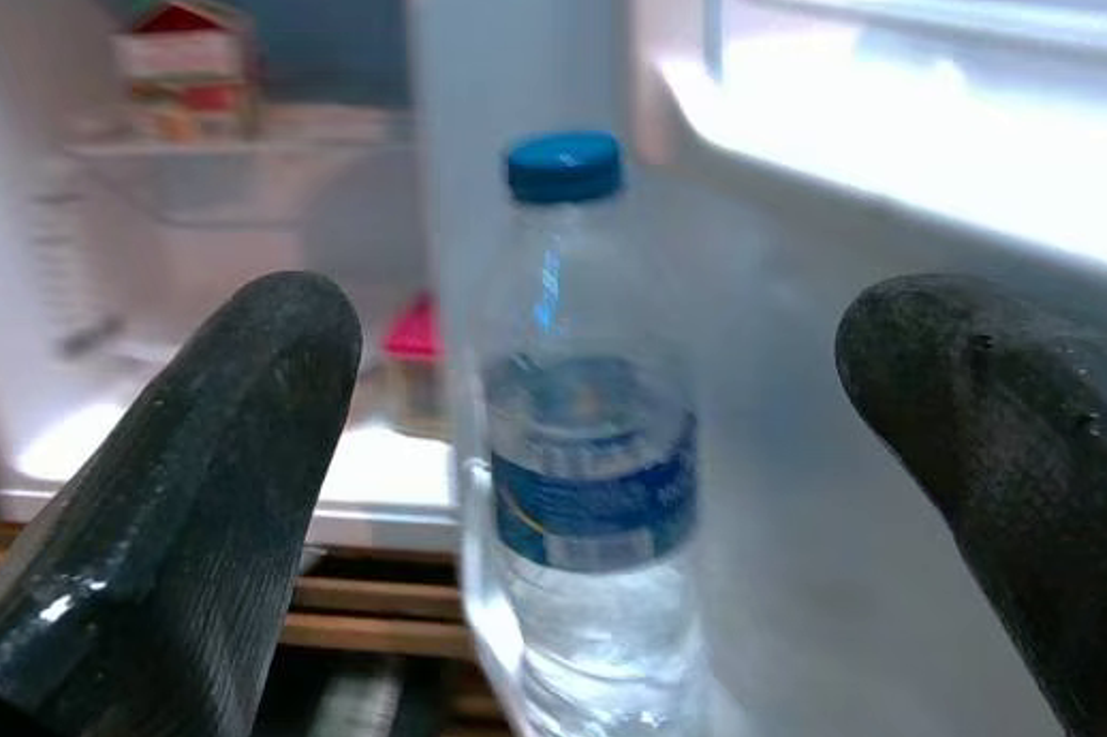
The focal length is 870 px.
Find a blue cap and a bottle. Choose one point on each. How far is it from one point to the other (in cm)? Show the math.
Blue cap: at (558, 165), depth ≈ 21.1 cm
Bottle: at (588, 417), depth ≈ 22.9 cm
Gap across the image ≈ 6.5 cm
Depth gap = 22.9 - 21.1 = 1.8 cm
Straight-line distance = sqrt(gap across the image^2 + depth gap^2) = sqrt(6.5^2 + 1.8^2) = 6.7 cm
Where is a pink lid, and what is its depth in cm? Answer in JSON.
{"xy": [411, 340], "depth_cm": 52.7}
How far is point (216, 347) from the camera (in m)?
0.078
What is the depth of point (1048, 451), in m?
0.069
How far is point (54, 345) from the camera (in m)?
0.551
